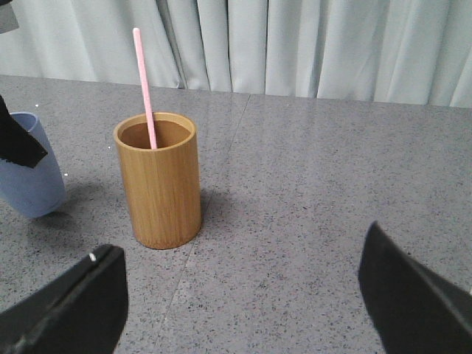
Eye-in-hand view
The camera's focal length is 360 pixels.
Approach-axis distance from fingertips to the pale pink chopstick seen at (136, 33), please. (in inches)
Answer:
10.7 in.
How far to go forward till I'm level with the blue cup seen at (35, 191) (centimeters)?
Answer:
25.5 cm.
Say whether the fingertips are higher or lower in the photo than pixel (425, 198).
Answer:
Lower.
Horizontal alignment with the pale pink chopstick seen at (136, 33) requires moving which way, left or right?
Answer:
Left.
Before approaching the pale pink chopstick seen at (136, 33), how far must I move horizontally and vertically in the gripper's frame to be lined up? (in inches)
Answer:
Left: 3.8 in / up: 2.7 in.
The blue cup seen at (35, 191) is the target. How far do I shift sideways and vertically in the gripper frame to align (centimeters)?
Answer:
Left: 21.5 cm / down: 8.8 cm.
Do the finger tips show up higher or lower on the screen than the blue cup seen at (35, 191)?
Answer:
Lower.
